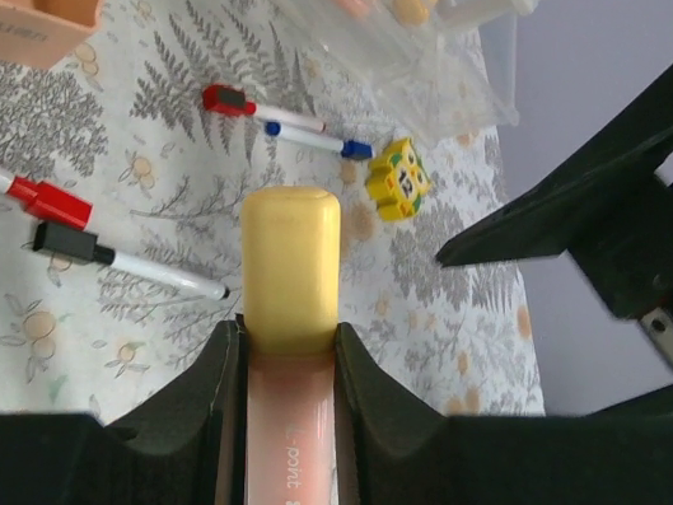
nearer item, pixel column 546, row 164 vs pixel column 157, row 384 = Pixel column 157, row 384.
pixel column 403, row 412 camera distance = 8.4 centimeters.
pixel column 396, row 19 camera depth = 32.0 centimeters.
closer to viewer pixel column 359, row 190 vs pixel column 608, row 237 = Pixel column 608, row 237.
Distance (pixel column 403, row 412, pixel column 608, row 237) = 18.4 centimeters.
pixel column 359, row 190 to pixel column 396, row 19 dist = 14.0 centimeters.
